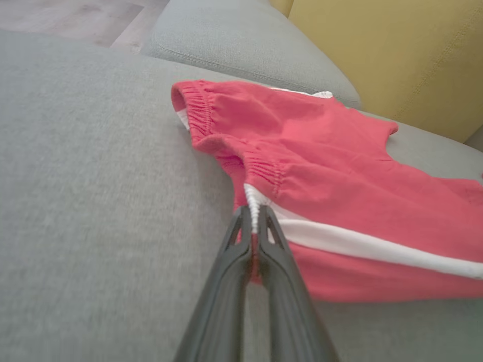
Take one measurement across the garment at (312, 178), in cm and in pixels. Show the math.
Actual span: about 25.6 cm
Edges: (180, 83), (474, 296)
Span in pixels = sqrt((474 - 180)^2 + (296 - 83)^2) = 363 px
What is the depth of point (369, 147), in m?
0.262
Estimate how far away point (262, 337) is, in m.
0.129
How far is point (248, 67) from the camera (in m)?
0.530
